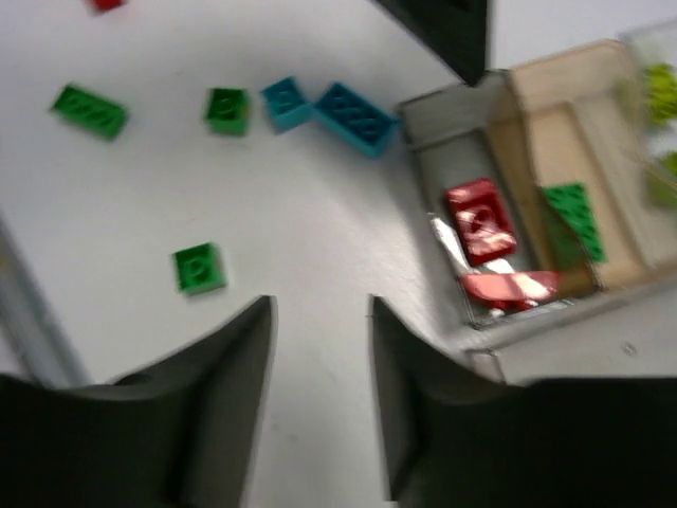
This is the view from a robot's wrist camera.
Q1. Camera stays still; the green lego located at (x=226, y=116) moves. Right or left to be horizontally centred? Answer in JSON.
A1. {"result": "right"}

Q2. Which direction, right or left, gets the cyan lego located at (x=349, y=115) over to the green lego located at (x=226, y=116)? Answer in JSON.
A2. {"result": "left"}

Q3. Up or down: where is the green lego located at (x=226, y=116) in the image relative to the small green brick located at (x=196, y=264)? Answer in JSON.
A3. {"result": "up"}

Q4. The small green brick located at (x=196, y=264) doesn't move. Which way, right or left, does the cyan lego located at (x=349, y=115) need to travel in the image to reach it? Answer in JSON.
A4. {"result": "left"}

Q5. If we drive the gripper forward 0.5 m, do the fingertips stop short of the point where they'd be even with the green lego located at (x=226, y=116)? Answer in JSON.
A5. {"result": false}

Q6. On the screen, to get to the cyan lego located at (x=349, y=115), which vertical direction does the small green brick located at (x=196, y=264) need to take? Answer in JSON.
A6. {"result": "up"}

